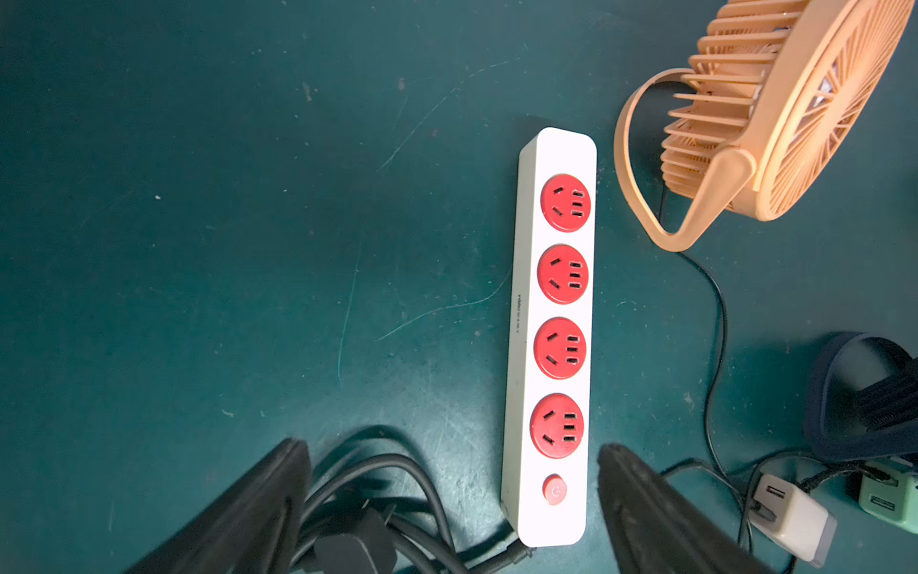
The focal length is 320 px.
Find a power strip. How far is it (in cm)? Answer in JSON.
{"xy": [546, 425], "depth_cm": 19.1}
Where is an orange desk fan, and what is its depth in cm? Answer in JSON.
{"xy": [789, 62], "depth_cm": 15.2}
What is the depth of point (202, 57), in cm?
19.5
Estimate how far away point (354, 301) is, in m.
0.204
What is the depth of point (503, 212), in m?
0.230
